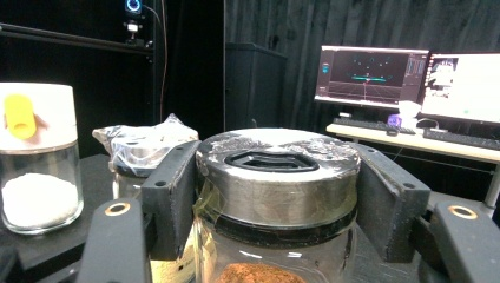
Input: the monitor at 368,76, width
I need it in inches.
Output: My estimate is 13.5 inches.
